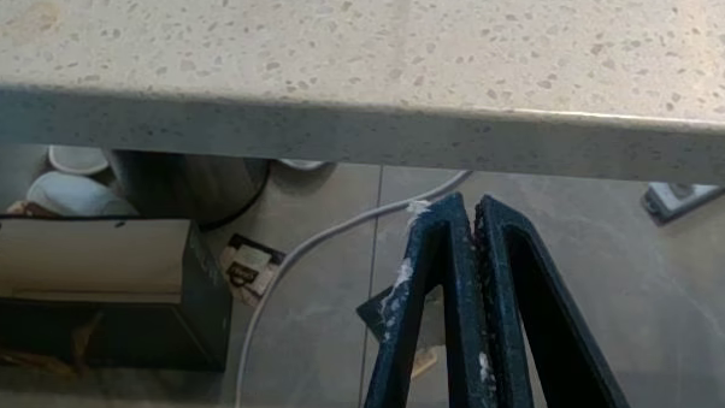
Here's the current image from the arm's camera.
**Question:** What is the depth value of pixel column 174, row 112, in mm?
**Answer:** 295 millimeters.

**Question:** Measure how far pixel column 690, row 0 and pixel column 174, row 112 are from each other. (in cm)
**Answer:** 19.3 centimeters.

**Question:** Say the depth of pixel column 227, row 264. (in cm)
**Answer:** 111.2 centimeters.

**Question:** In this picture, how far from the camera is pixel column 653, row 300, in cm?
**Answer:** 109.8 centimeters.

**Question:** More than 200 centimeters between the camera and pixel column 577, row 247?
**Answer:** No.

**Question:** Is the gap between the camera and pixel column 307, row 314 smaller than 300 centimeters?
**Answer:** Yes.

